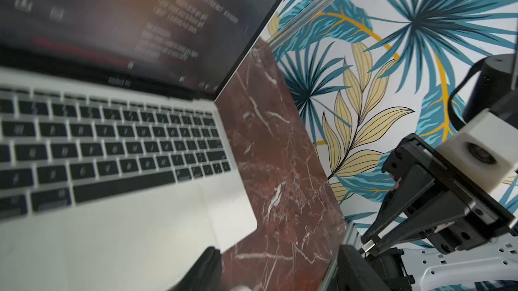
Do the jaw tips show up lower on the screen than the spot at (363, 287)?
No.

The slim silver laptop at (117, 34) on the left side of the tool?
yes

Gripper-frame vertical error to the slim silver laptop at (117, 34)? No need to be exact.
Move the gripper 7 cm up.

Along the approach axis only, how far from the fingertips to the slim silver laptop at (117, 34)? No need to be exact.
Around 17 cm to go.

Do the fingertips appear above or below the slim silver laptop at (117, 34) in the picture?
In the picture, the fingertips are below the slim silver laptop at (117, 34).

